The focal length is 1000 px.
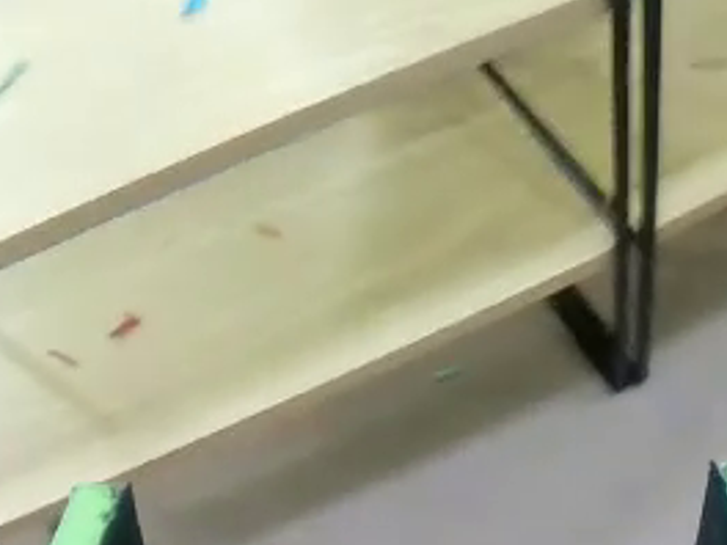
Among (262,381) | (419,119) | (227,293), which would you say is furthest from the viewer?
(419,119)

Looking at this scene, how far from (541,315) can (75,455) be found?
0.351m

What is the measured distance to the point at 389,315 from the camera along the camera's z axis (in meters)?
0.552

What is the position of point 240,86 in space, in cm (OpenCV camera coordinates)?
(-5.2, -7.7, 41.1)

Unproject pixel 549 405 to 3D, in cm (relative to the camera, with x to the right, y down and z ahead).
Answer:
(12.7, 9.2, 67.5)

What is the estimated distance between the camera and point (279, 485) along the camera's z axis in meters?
0.676

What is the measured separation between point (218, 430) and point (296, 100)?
8.17 inches

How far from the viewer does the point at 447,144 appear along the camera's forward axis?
2.055 ft

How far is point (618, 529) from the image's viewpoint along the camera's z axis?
61.1 cm

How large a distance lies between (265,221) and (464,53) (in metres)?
0.238

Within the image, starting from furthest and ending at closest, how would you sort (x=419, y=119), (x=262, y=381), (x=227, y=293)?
1. (x=419, y=119)
2. (x=227, y=293)
3. (x=262, y=381)

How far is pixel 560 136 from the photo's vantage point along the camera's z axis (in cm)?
60.8

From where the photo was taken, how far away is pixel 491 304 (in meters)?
0.542

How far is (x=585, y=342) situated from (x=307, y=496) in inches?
8.74

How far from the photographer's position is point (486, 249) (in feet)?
1.857

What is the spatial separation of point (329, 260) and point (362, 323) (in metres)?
0.052

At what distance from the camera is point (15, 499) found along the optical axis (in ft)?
1.718

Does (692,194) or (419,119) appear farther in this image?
(419,119)

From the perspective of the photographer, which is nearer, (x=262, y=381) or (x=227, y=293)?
(x=262, y=381)

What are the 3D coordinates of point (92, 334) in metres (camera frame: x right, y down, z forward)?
(-0.163, 0.038, 0.585)

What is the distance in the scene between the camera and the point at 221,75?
16.50 inches

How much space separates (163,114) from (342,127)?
254 millimetres
